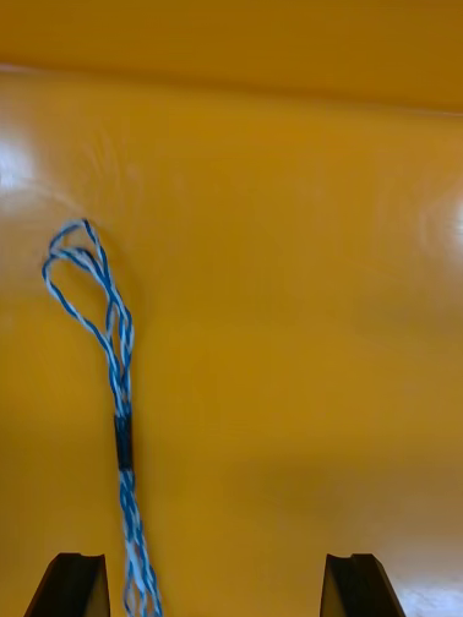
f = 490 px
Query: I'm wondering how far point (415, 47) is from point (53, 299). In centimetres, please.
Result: 12.3 cm
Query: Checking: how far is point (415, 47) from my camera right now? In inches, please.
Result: 4.6 in
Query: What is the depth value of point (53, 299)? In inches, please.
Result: 6.1 in
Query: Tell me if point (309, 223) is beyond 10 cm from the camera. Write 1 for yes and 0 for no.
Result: 1
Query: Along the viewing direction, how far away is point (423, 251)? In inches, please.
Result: 6.2 in
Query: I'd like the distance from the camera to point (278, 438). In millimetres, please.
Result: 165 mm
